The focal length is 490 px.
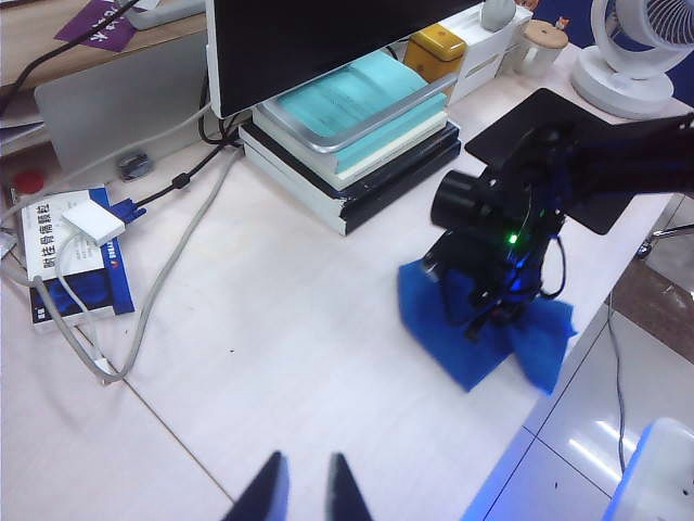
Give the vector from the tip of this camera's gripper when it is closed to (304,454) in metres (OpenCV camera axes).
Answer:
(-0.043, 0.156, 0.403)

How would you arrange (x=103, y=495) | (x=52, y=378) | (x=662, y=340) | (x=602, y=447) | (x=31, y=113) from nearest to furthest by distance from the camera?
(x=103, y=495) < (x=52, y=378) < (x=31, y=113) < (x=602, y=447) < (x=662, y=340)

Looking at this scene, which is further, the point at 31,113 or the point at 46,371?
the point at 31,113

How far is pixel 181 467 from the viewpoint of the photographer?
1.547 ft

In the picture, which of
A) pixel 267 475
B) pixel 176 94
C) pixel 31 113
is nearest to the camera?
pixel 267 475

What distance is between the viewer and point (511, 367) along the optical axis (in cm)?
60.2

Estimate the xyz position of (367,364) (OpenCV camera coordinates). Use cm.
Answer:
(1.3, 11.9, 57.2)

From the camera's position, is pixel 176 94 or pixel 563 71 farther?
pixel 563 71

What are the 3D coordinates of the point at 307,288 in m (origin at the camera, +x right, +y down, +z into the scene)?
(-0.062, 0.033, 0.625)

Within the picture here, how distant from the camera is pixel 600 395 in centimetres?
152.0

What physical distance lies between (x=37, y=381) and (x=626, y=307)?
1798 millimetres

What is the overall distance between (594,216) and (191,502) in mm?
704

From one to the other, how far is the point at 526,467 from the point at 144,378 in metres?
1.16

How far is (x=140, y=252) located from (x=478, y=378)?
0.44 metres

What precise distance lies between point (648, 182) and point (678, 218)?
6.773ft

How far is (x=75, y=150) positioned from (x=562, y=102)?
0.89 metres

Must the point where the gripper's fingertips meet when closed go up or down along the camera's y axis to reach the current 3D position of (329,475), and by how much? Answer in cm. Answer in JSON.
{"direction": "down", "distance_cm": 17.4}

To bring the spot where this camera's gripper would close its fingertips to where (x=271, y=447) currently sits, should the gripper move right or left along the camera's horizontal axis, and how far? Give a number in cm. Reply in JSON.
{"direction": "left", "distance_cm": 7.6}

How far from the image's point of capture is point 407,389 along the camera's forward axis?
56.1cm

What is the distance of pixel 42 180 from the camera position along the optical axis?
0.64 m

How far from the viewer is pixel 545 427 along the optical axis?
142.8 centimetres

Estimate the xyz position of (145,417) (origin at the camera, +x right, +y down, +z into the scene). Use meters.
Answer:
(-0.210, 0.155, 0.494)

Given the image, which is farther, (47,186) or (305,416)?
(47,186)

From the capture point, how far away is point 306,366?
557 mm

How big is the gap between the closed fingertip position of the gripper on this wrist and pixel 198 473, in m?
0.43

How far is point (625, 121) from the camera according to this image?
1.01 metres

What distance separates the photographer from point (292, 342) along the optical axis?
0.57 m
